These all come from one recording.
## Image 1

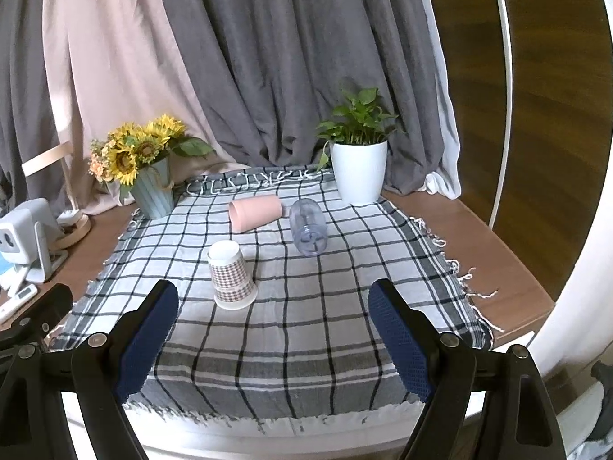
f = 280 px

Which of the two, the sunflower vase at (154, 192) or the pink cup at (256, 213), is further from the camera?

sunflower vase

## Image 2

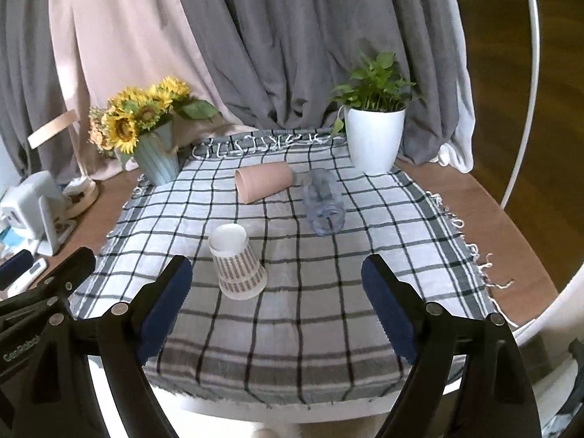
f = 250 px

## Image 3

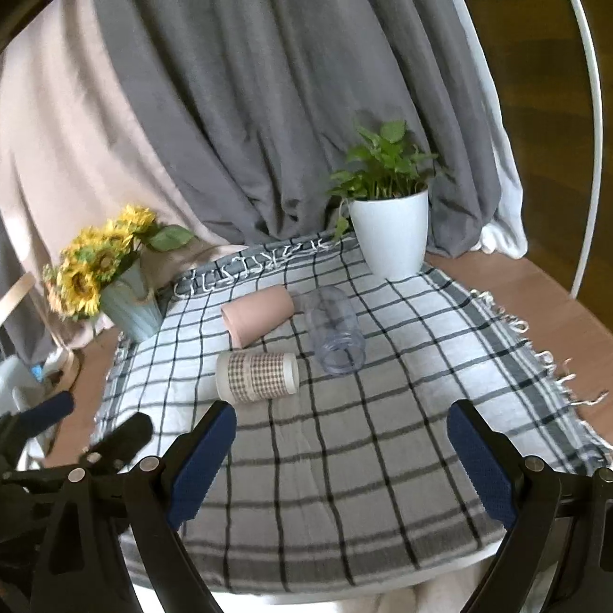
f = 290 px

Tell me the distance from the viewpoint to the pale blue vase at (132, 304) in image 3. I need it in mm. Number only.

476

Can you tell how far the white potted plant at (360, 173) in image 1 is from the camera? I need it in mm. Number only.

610

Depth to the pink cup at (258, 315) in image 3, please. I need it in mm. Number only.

428

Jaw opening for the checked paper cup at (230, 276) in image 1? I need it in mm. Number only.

57

